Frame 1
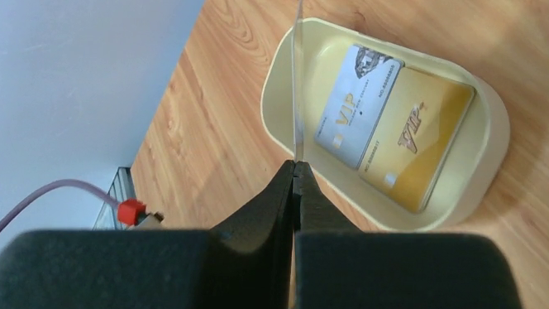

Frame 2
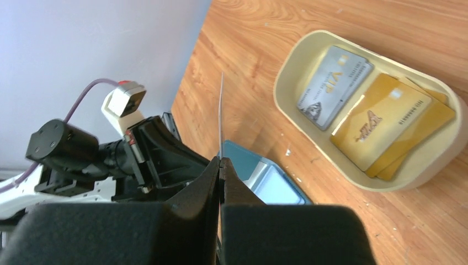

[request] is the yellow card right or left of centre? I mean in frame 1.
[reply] Right.
